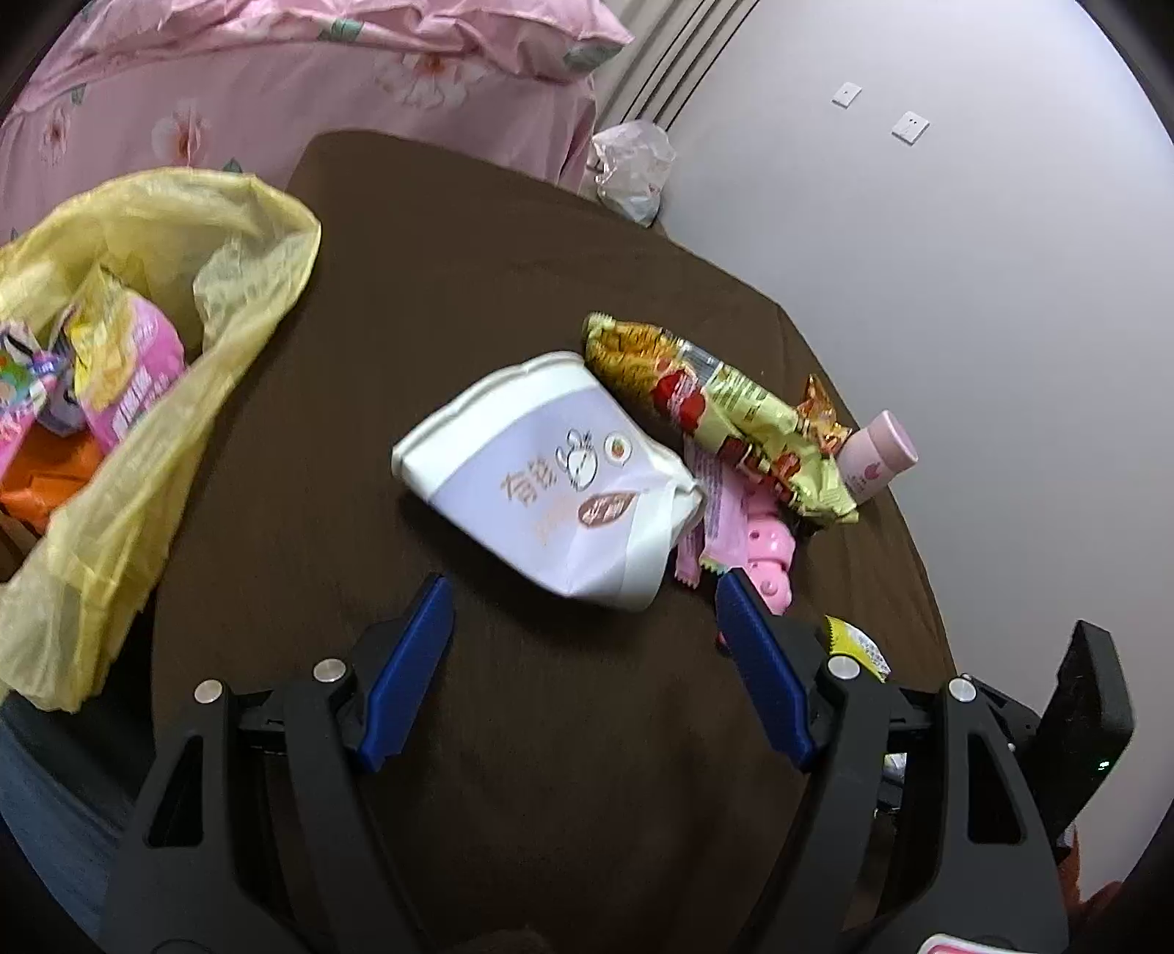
**After rotating the picture half a turn, is the white paper cup on the right or left of the pink toy?**
Right

**To widen the gap between the pink toy and the white paper cup, which way in the picture should the pink toy be slid, right or left?**
Right

